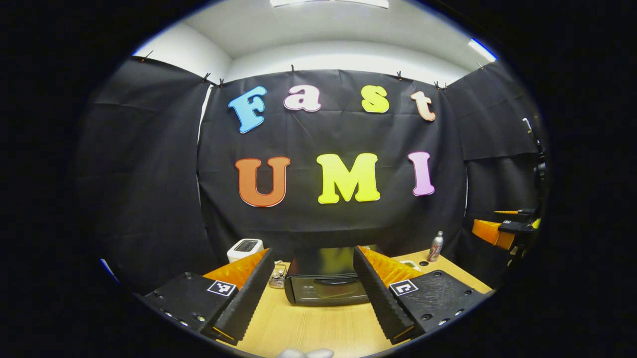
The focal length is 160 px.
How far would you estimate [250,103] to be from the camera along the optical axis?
85.4 cm

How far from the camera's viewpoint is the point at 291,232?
31.48 inches

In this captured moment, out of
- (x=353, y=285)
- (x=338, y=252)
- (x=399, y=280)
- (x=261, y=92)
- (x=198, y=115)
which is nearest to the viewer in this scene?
(x=399, y=280)

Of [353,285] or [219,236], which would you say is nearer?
[353,285]

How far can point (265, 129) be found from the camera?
2.760ft

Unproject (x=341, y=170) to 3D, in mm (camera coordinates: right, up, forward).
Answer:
(132, 76, 849)

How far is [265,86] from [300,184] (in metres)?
0.808

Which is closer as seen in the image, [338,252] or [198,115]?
[338,252]

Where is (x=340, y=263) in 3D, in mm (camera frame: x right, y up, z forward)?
(71, -283, 430)

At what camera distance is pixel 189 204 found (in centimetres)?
65.3

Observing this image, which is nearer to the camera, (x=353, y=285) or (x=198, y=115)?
(x=353, y=285)

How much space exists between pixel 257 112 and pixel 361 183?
0.792 metres

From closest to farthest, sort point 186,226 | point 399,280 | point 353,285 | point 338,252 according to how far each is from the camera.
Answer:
1. point 399,280
2. point 353,285
3. point 338,252
4. point 186,226

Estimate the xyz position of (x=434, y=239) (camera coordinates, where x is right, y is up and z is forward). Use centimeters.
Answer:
(55.4, -30.3, 55.6)

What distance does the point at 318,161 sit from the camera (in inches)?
33.34

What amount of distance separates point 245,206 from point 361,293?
73.0cm

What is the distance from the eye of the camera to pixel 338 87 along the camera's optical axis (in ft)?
2.826

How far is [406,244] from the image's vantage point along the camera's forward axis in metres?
0.787

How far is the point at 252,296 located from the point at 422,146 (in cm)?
107.5

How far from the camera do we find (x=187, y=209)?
0.630m

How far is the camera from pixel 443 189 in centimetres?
79.7

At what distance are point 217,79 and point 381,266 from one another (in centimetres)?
151.4

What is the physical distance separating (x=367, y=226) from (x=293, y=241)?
40.7 centimetres
